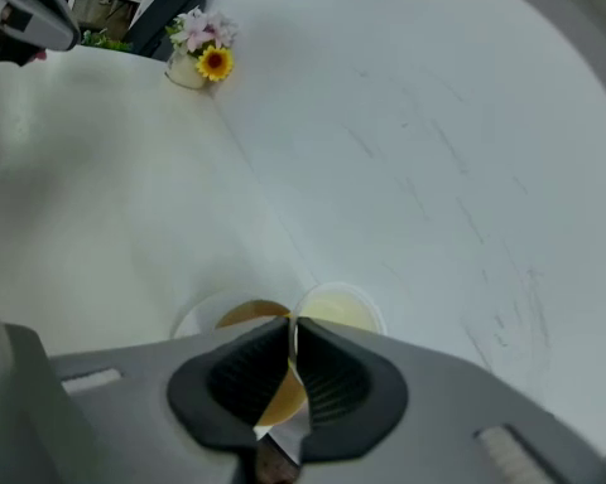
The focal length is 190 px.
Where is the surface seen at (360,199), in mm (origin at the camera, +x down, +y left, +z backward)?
(-62, -85, -271)

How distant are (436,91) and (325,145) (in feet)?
0.59

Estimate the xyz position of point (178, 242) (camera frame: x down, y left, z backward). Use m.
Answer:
(0.003, 0.151, -0.207)

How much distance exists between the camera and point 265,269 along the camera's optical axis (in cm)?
28.3

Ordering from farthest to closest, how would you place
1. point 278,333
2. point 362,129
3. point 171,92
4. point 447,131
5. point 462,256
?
1. point 171,92
2. point 362,129
3. point 462,256
4. point 447,131
5. point 278,333

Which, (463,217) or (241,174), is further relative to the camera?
(241,174)

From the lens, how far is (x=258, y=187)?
360 mm

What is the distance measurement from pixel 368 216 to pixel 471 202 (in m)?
0.14

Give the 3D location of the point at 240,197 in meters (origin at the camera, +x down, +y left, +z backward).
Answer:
(-0.077, 0.109, -0.314)

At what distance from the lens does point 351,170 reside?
267 millimetres

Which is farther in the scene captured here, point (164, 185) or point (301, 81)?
point (301, 81)

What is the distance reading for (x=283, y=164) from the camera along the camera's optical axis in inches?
13.00

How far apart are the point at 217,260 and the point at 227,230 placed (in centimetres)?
5.3

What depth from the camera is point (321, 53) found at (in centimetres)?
23.3

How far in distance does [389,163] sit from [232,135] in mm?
344

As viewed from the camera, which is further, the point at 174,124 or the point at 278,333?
the point at 174,124

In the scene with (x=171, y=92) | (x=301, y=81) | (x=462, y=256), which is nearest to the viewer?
(x=462, y=256)

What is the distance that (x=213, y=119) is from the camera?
36.0 cm

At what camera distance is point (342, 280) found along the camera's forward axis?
31.9cm

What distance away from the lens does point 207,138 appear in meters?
0.32

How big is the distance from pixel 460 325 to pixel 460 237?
5.24 inches

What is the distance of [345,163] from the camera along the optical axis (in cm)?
26.9

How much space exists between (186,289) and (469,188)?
1.170 feet
